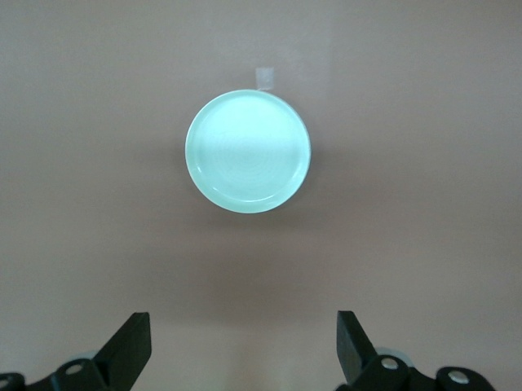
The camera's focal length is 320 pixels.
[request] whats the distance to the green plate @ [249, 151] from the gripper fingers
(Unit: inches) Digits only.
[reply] 14
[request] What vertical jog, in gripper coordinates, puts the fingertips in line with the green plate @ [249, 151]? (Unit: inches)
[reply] up 4
